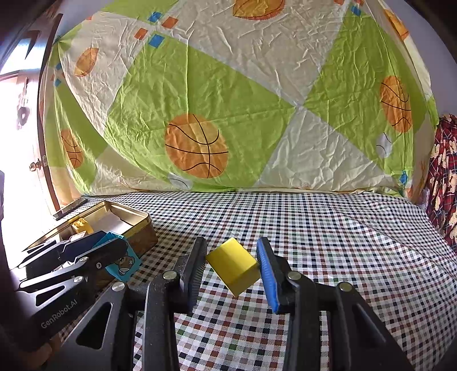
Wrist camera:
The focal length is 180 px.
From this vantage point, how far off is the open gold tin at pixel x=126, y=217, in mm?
roughly 326 millimeters
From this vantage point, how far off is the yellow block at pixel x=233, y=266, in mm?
roughly 103 millimeters
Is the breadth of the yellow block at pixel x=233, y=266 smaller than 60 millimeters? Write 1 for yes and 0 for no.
1
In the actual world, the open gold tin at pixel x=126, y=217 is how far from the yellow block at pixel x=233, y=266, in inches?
roughly 12.4 inches
